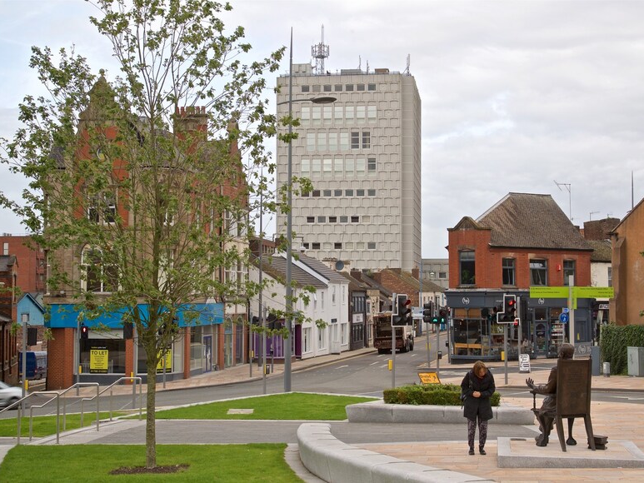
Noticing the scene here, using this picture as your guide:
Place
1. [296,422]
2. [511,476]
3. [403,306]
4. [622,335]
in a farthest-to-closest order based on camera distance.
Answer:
[622,335] → [403,306] → [296,422] → [511,476]

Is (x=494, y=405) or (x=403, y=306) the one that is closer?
(x=494, y=405)

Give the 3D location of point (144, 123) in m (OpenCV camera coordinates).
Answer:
(-3.08, -2.04, 15.89)

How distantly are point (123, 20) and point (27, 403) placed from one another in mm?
15208

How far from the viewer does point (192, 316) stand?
15.1 meters

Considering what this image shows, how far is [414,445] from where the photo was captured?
1686 centimetres

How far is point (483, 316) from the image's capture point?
5642 centimetres

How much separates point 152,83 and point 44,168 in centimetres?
248

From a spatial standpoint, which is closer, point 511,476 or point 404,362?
point 511,476

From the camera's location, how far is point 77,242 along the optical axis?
47.8 ft

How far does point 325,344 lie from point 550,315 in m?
19.6

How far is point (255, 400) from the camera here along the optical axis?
2882cm

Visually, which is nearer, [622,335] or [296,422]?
[296,422]

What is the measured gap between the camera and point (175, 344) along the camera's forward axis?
4846 cm

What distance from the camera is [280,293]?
64.3m

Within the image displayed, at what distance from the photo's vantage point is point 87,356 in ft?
153

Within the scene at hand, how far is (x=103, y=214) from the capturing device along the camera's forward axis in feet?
50.0

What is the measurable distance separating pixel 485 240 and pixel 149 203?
44.0 meters

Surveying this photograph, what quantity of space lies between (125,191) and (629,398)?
71.4ft

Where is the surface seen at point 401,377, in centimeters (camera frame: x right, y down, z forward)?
(395, 680, 4571)

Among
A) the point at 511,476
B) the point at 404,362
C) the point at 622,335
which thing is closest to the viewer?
the point at 511,476

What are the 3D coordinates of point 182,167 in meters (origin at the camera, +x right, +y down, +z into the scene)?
(-2.36, -1.25, 15.55)

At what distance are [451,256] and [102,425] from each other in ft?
121
